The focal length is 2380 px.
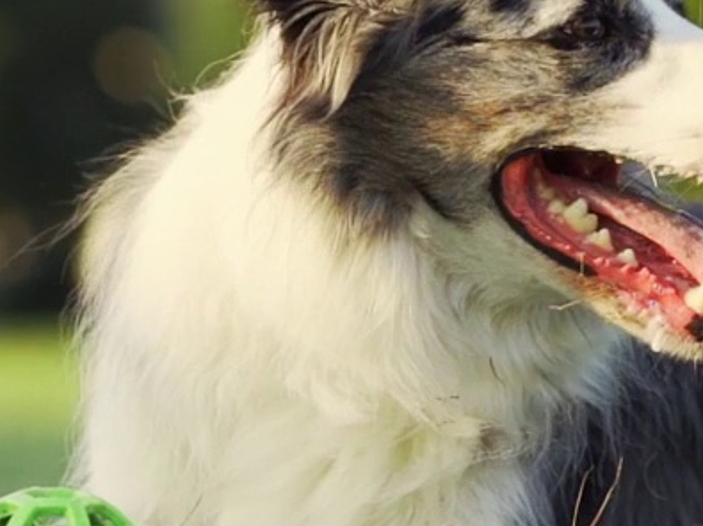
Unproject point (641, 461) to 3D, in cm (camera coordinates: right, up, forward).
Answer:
(62, -43, 517)

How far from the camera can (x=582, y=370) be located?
16.5 feet

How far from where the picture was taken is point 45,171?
4009cm

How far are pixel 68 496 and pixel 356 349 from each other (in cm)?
66

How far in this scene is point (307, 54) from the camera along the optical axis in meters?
4.99

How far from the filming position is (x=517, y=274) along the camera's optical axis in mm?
4851

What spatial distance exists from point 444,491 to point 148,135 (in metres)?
1.38

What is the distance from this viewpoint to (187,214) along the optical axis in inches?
201

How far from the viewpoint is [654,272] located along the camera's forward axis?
15.7ft

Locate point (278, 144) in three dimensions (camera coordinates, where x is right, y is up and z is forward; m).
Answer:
(-0.15, 0.25, 4.93)

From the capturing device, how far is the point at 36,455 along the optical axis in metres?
11.8

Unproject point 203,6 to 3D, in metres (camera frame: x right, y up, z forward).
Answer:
(-2.74, 4.77, 43.99)

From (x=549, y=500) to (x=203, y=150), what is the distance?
106cm

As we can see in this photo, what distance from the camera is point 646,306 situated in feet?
15.6

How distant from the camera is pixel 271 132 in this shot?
4.97 meters

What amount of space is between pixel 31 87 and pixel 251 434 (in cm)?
3627
